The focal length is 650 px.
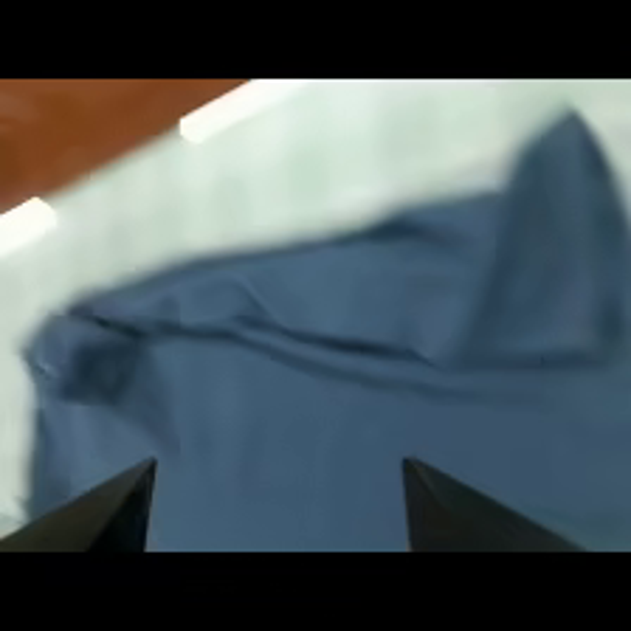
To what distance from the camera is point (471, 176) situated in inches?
13.68

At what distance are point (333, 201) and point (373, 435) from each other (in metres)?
0.152

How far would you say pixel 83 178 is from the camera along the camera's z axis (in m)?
0.629

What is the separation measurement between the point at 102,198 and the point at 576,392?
450 millimetres

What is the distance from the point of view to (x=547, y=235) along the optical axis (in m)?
0.322

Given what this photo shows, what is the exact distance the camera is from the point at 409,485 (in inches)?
7.40

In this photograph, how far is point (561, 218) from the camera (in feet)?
1.039

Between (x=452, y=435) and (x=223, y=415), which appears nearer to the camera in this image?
(x=452, y=435)

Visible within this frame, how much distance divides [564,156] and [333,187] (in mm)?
144

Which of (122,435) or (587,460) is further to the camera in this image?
(122,435)

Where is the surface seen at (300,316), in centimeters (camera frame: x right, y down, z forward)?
(1.8, -2.3, 44.1)

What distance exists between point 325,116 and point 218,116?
0.106 meters

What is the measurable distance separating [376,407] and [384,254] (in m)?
0.094

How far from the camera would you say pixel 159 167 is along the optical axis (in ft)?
1.777

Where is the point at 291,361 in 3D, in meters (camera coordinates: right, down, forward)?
(0.012, 0.008, 0.452)

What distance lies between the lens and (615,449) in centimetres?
30.8

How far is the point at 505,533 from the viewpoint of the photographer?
5.50 inches

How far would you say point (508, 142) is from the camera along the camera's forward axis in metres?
0.333

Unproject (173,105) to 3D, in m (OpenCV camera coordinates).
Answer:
(-0.080, -0.194, 0.512)

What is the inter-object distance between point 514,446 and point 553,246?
0.346 ft
